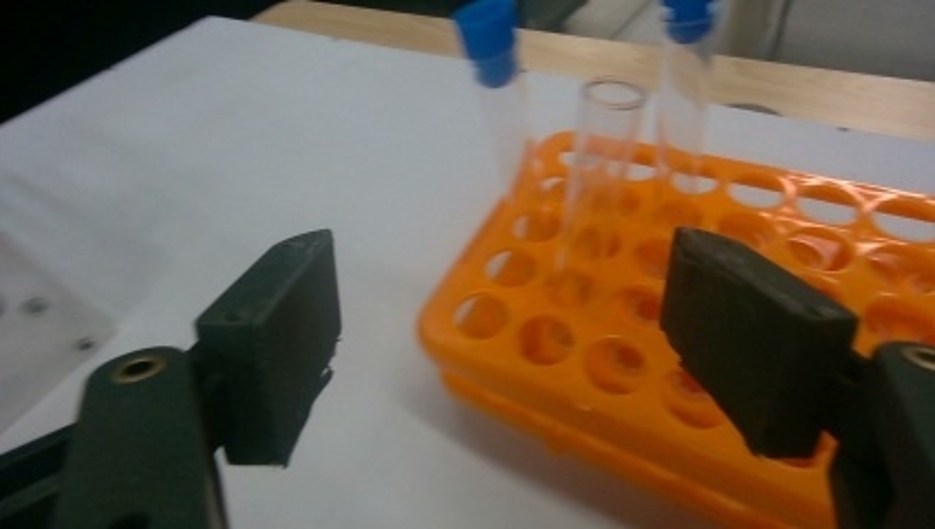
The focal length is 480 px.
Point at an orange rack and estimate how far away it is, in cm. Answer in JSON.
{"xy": [547, 347], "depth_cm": 14.9}
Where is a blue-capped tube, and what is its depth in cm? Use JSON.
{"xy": [695, 54], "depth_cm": 13.3}
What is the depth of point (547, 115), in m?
0.312
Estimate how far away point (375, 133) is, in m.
0.326
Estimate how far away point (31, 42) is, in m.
0.569
